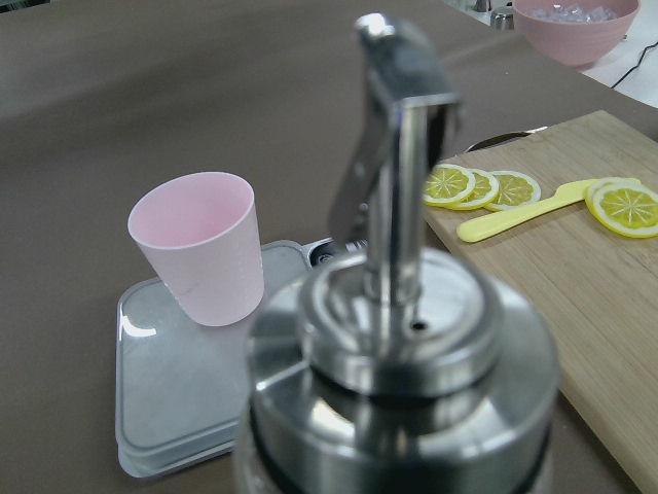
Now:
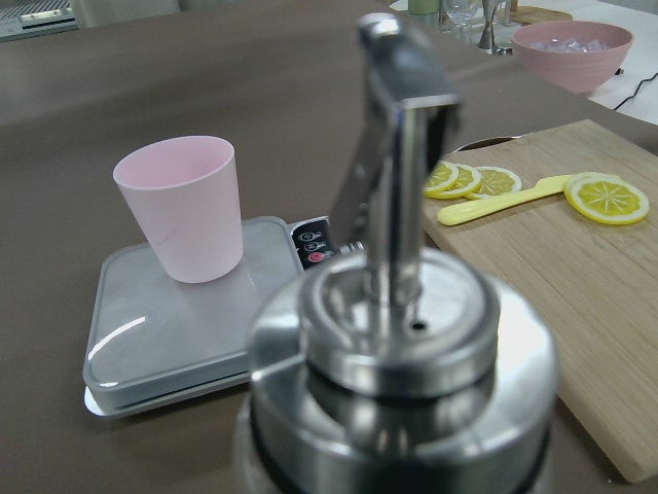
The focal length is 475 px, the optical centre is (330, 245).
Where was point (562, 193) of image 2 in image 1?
[584, 202]
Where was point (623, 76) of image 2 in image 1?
[628, 43]
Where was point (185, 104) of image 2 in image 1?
[176, 96]
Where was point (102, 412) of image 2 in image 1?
[137, 473]
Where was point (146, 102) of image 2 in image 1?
[134, 94]
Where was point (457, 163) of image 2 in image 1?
[472, 167]
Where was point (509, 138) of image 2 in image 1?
[522, 133]
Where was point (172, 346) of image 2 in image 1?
[203, 401]
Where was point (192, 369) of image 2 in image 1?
[228, 427]
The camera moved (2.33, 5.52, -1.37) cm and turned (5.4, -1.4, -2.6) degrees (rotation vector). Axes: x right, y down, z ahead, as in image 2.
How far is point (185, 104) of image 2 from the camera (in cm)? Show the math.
Same point in image 1: (176, 96)
Lens distortion: small
Without the rotation = (176, 96) rotated by (-5.4, 1.4, 2.6) degrees = (198, 138)
Parallax in y = 138 - 104 = 34 px
Pixels from centre = 138 - 245 = -107 px
Depth = (focal length · move down - pixels from centre · move ahead) / parallax = (475 · 5.52 - (-107) · (-1.37)) / 34 = (2622 - 146.59) / 34 = 2475.41 / 34 = 72.8 cm
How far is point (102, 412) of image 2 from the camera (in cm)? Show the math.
Same point in image 1: (137, 473)
Lens distortion: small
Without the rotation = (137, 473) rotated by (-5.4, 1.4, 2.6) degrees = (129, 519)
Parallax in y = 519 - 412 = 107 px
Pixels from centre = 519 - 245 = 274 px
Depth = (focal length · move down - pixels from centre · move ahead) / parallax = (475 · 5.52 - 274 · (-1.37)) / 107 = (2622 - (-375.38)) / 107 = 2997.38 / 107 = 28.0 cm
